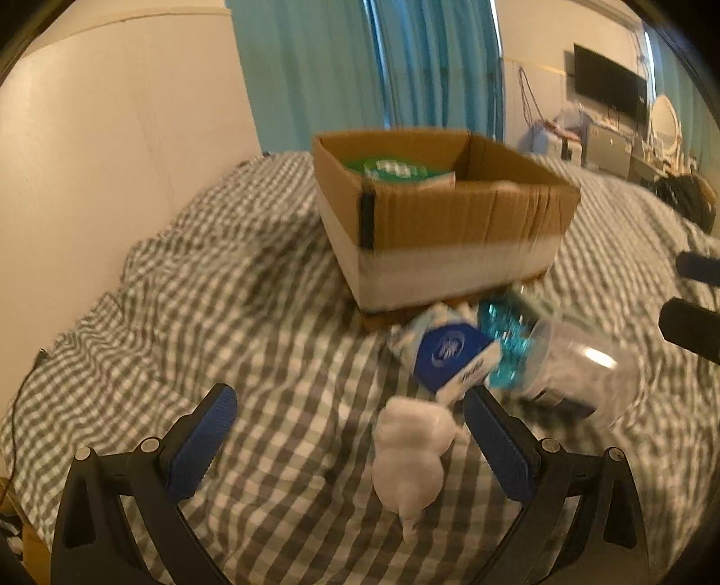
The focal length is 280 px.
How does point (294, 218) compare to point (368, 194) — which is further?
point (294, 218)

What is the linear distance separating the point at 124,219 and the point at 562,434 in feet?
1.950

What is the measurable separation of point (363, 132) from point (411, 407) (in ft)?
0.904

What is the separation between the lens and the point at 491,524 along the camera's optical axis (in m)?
0.102

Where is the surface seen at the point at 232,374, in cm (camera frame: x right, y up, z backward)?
(-9.3, -5.2, -20.1)

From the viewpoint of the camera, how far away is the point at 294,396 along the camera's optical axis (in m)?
0.179

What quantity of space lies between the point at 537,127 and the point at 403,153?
1935mm

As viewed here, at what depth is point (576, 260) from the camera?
24.4 centimetres

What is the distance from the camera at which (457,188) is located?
138 mm

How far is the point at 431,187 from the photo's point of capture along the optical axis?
135 mm

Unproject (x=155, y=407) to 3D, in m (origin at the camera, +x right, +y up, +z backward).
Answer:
(-0.184, -0.094, -0.202)

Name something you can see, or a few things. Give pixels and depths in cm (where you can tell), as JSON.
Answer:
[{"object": "cream wall", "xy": [113, 149]}, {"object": "cardboard box", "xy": [450, 216], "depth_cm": 14.9}, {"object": "blue-white packet", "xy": [452, 358], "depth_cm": 15.3}, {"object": "white wad", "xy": [412, 455], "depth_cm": 12.1}, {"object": "TV", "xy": [608, 86]}]

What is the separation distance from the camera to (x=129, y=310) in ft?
0.905

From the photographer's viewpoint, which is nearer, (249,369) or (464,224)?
(464,224)

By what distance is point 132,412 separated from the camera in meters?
0.196

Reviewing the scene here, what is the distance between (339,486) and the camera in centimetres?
14.1

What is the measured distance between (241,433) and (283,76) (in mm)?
1038

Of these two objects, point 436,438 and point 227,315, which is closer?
point 436,438
